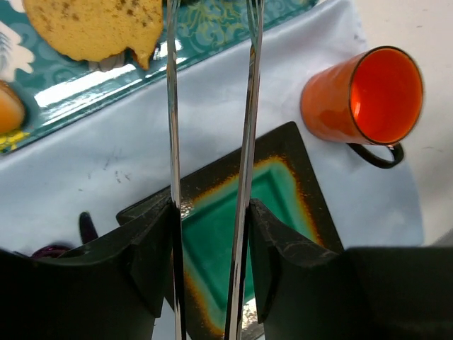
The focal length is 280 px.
**Relative to the orange mug, is a rightward gripper move in the camera view a move toward or away from it?**
toward

**If this photo were printed and then turned round through a half circle, which side would the orange mug be on, right or left?**
left

